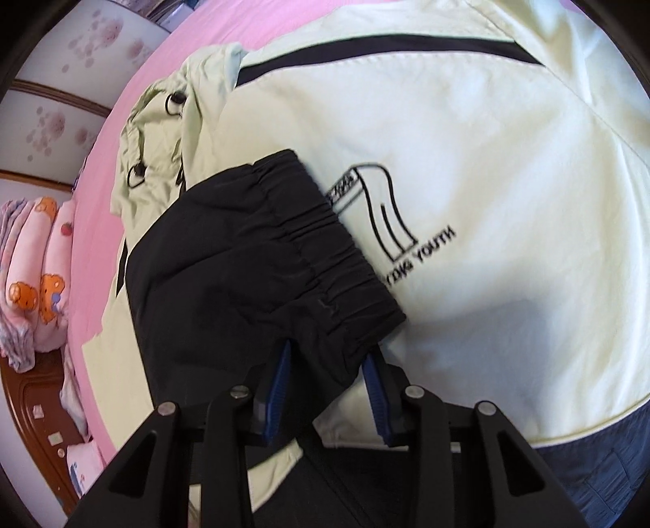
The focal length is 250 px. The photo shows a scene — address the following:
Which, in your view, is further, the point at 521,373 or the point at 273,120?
the point at 273,120

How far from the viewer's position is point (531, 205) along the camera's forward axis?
2.97 inches

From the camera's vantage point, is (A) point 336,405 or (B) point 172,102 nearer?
(A) point 336,405

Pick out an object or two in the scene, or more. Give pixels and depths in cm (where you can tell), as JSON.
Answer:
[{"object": "wooden headboard", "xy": [33, 406]}, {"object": "jacket", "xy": [508, 163], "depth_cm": 7.9}]

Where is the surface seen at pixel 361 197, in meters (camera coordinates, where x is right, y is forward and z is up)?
(0.016, 0.108, 0.037)

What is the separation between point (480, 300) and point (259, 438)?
94 millimetres

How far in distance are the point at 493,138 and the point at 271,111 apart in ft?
0.419

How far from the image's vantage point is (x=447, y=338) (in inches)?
3.62

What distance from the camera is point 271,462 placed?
0.118 m

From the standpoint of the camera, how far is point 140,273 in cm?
14.2

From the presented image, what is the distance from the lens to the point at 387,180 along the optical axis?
10.3 cm

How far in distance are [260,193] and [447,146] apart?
0.313 ft

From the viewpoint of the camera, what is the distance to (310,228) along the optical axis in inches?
4.44

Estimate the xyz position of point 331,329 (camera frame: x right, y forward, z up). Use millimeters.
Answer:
(3, 105, -22)

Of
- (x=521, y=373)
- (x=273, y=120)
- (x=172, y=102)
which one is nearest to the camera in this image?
(x=521, y=373)

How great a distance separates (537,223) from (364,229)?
0.079 meters

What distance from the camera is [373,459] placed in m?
0.099

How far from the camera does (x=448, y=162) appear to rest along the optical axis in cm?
9.2
